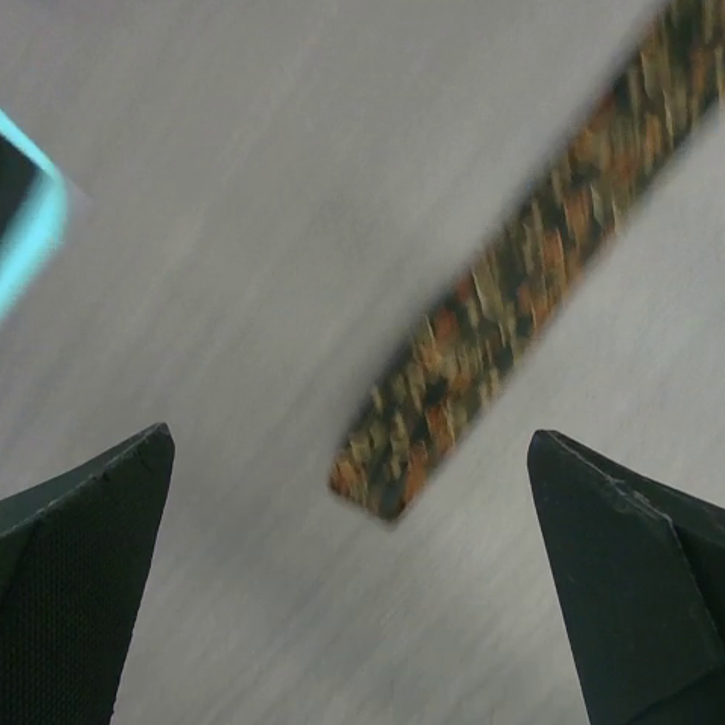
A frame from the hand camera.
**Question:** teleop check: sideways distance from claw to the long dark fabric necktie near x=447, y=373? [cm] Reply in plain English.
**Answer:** Approximately 4.1 cm right.

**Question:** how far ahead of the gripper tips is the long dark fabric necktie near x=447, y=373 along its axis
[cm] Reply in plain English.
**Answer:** Still 9.7 cm.

